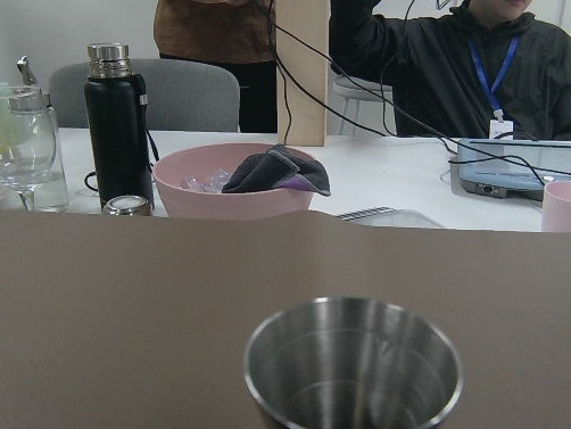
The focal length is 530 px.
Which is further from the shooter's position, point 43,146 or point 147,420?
point 43,146

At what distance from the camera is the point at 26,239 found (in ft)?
1.415

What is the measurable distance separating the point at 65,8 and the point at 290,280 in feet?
7.549

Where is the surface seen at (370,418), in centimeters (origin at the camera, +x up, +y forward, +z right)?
(-5.5, 14.2, 2.3)

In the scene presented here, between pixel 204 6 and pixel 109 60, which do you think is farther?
pixel 204 6

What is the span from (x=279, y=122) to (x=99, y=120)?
43.4 cm

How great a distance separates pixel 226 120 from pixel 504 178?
2.072 ft

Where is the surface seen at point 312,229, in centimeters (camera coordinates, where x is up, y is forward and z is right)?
(-1.2, 44.2, 2.2)

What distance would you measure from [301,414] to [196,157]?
58.0cm

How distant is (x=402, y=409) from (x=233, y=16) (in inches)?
51.41

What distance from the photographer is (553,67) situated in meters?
1.308

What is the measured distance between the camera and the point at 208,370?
0.286 m

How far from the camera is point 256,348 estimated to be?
12.6 centimetres

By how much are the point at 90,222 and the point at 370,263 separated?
24.5 centimetres

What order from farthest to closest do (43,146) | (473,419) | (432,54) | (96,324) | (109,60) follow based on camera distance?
(432,54) > (109,60) > (43,146) > (96,324) > (473,419)

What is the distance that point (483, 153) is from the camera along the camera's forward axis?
88.8 centimetres

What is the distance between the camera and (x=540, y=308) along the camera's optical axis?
0.336 metres

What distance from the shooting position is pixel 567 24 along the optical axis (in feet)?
7.131

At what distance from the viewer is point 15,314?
0.335m

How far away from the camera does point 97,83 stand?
65.4 cm

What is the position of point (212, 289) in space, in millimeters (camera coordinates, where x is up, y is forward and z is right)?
(-51, 361, -50)

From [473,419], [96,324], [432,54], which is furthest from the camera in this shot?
[432,54]

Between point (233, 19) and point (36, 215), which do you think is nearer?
point (36, 215)
